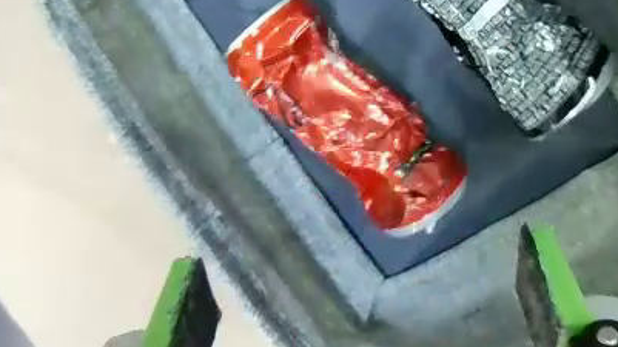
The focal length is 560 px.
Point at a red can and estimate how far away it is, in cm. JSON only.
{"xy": [285, 59], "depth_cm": 24.7}
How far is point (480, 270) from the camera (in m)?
0.293
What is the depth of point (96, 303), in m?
0.393
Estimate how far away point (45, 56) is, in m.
0.342
